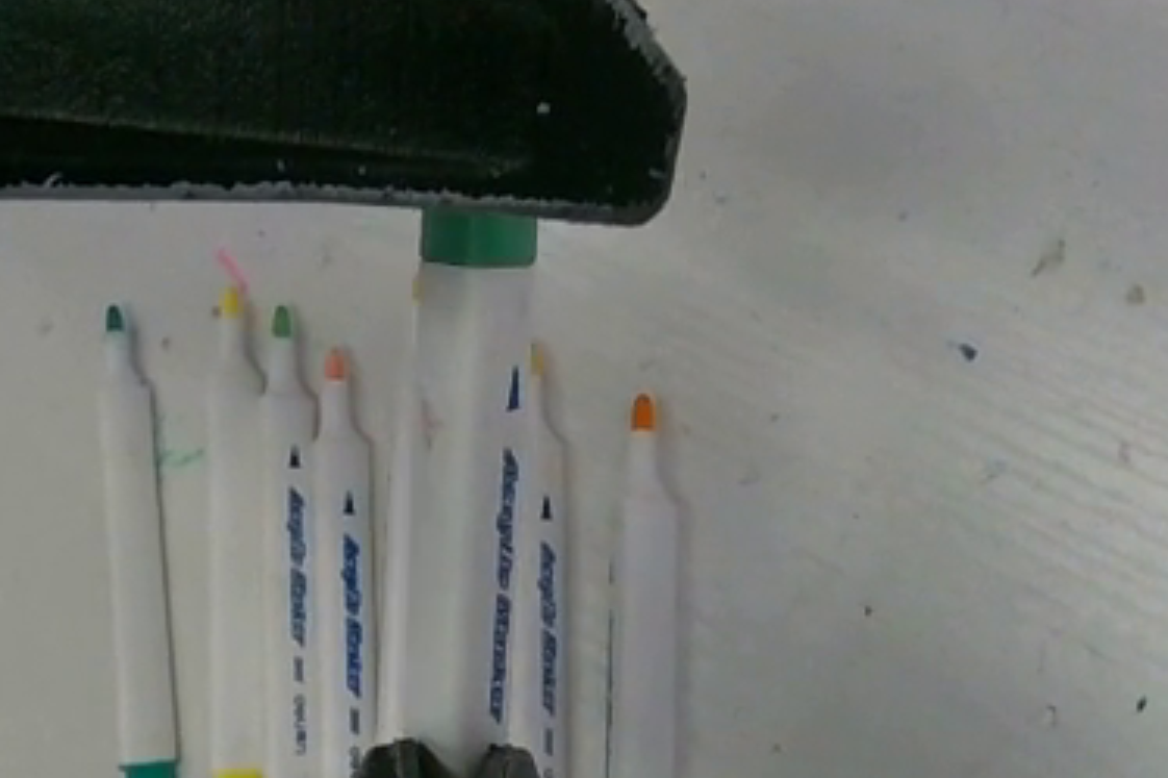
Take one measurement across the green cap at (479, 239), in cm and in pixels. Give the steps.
Actual size ≈ 1.3 cm
Opposite edges: (423, 239), (535, 239)
Size in pixels = 535 − 423 = 112 px
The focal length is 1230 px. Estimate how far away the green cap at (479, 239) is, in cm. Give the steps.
Distance = focal length × actual size ÷ size in pixels = 1230 × 1.3 ÷ 112 = 14.3 cm
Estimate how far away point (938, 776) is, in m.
0.21
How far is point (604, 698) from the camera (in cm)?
23.9
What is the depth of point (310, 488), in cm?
26.2
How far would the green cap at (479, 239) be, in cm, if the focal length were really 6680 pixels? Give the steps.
Distance = focal length × actual size ÷ size in pixels = 6680 × 1.3 ÷ 112 = 77.5 cm
